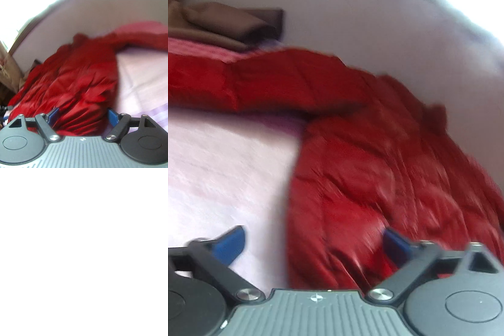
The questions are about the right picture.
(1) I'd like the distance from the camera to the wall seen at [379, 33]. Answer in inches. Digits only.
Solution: 20.1
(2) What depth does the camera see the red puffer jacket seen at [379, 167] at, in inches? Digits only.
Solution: 10.4
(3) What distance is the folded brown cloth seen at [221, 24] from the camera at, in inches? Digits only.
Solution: 14.9
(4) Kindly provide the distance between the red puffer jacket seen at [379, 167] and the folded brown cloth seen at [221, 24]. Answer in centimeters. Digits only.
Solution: 44.7
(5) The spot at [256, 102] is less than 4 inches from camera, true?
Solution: No
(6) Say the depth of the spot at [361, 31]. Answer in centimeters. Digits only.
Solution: 51.0
